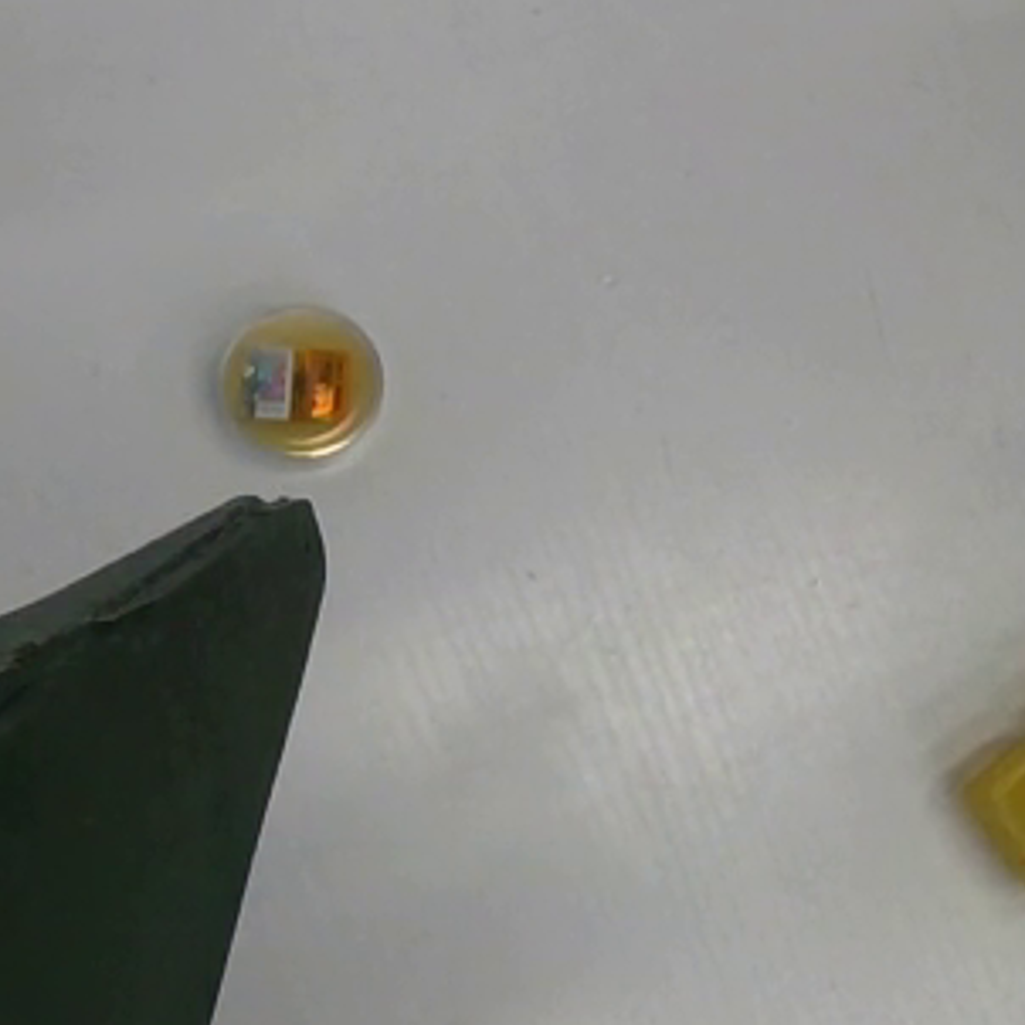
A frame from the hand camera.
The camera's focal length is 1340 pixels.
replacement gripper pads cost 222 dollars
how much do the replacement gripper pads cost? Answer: 222 dollars
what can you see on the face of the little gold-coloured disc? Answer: it has a whitish rectangular patch and an orange one side by side.
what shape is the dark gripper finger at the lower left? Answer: it's a wedge that narrows toward a blunt tip.
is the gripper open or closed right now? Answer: can't tell, only one finger shows
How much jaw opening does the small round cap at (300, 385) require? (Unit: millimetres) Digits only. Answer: 38
